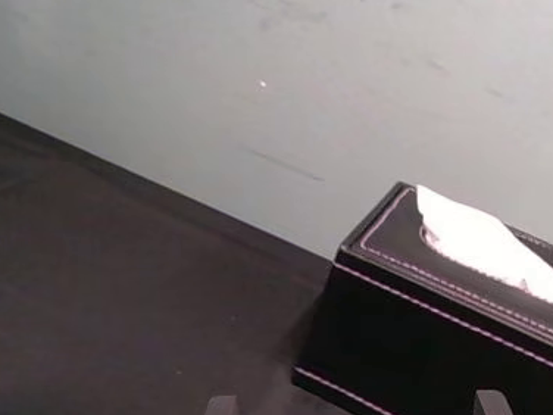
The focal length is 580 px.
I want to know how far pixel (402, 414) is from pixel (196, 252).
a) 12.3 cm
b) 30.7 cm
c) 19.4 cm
c) 19.4 cm
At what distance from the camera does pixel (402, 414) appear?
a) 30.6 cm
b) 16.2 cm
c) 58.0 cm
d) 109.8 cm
a) 30.6 cm
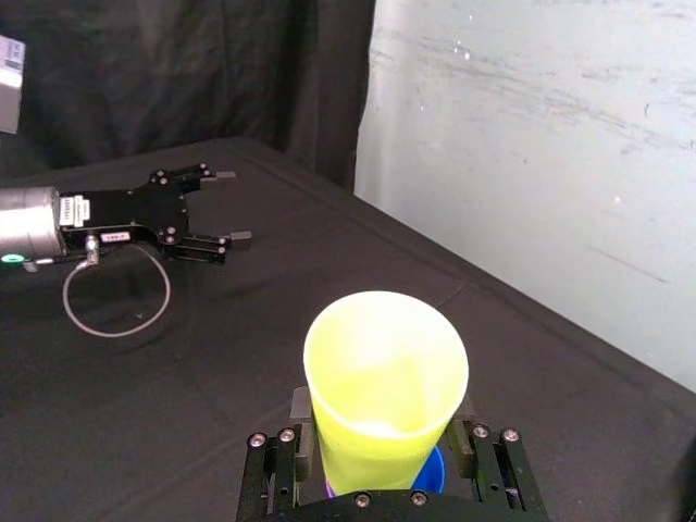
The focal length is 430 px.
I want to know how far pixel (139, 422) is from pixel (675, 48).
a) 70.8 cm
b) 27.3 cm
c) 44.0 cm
a) 70.8 cm
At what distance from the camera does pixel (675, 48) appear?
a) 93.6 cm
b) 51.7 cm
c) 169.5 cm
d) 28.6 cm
b) 51.7 cm
